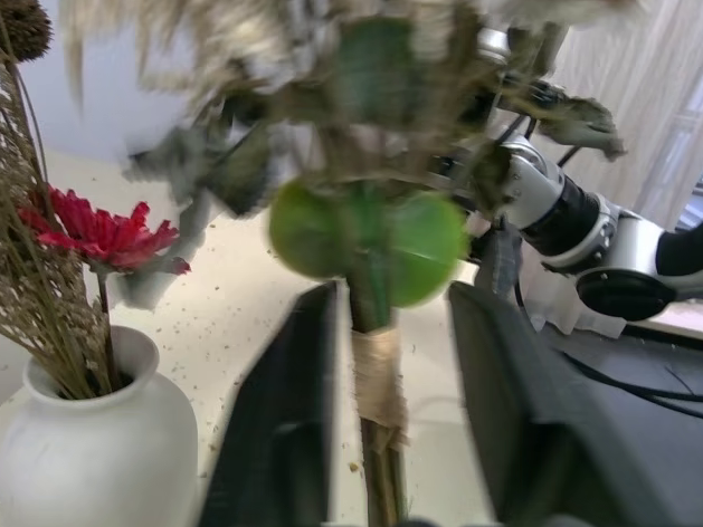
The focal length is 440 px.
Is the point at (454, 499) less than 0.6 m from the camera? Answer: yes
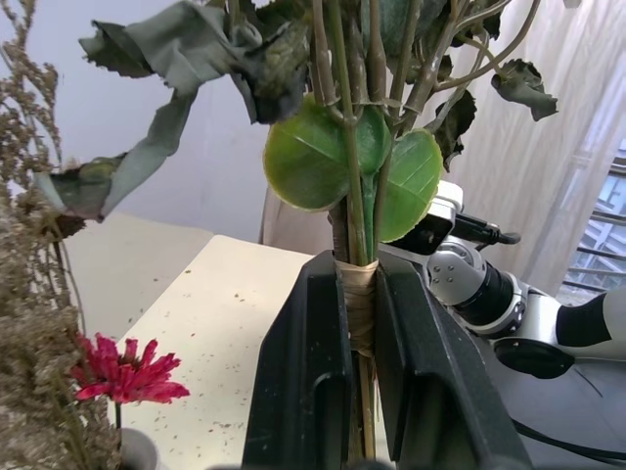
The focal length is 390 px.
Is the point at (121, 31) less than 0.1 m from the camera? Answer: yes
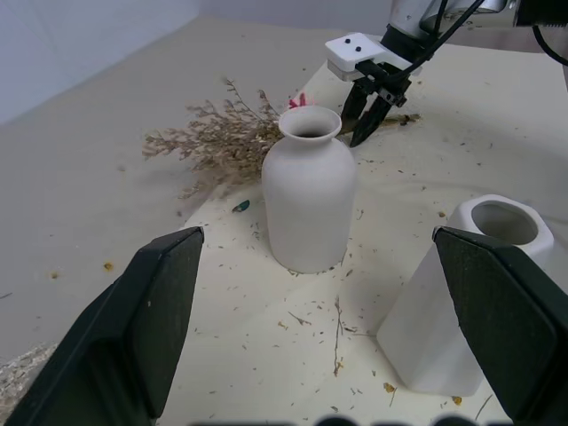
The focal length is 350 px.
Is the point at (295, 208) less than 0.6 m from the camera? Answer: yes
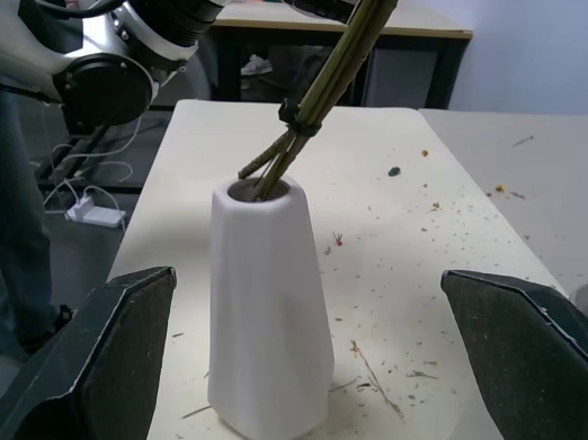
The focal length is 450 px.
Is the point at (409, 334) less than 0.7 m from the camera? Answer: yes
